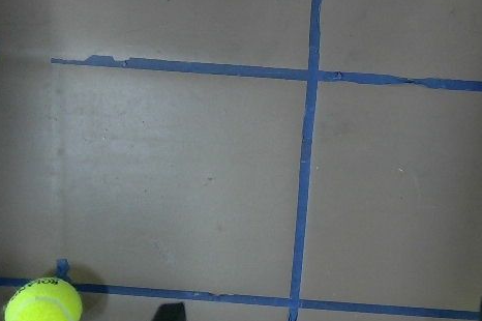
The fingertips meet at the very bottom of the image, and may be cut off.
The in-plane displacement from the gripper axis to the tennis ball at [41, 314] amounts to 9.8 in to the left and 5.5 in down.
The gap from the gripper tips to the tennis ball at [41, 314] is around 15.6 in.
